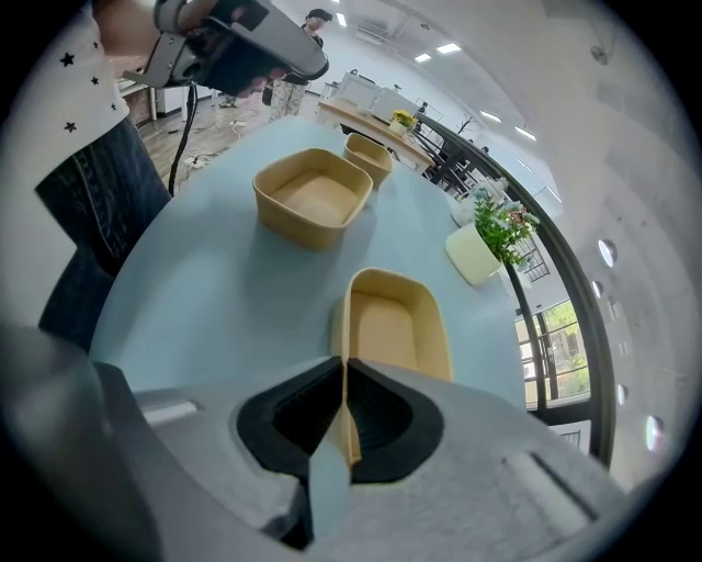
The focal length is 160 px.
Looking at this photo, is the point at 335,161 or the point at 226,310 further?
the point at 335,161

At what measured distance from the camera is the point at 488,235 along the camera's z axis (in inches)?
10.24

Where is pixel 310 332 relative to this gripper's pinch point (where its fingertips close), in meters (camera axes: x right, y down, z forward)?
(-0.028, 0.001, 0.042)

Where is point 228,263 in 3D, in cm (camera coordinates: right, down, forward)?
(-11.9, -1.1, 14.4)

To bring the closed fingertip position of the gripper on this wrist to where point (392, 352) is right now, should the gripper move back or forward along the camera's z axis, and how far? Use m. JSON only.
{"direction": "forward", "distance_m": 0.051}

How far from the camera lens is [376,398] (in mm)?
73

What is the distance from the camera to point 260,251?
0.164 m

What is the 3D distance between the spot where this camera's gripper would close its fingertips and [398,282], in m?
0.093

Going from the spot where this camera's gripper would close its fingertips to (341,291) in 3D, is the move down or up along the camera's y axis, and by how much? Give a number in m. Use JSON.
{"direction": "up", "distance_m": 0.035}

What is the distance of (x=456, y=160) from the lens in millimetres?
879

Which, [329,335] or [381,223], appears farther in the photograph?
[381,223]

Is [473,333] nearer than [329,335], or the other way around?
[329,335]

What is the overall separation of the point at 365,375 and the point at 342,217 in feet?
0.658

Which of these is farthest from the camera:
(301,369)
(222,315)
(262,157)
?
(262,157)

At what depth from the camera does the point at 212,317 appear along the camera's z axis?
0.118m

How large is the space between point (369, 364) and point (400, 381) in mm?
27

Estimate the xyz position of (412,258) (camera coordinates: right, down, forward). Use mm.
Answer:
(108, -27, 265)

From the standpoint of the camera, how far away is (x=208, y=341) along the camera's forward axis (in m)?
0.108

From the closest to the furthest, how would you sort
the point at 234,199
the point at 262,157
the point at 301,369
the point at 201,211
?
the point at 301,369 → the point at 201,211 → the point at 234,199 → the point at 262,157

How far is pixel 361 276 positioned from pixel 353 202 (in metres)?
0.156

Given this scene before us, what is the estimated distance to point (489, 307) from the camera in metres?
0.319

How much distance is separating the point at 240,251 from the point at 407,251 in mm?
240

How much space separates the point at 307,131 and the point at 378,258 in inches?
16.59

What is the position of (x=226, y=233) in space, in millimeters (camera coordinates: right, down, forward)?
(-135, -46, 157)

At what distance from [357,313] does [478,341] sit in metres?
0.261

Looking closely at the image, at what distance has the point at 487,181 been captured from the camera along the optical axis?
35.7 cm

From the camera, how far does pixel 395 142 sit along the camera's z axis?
83.4 cm
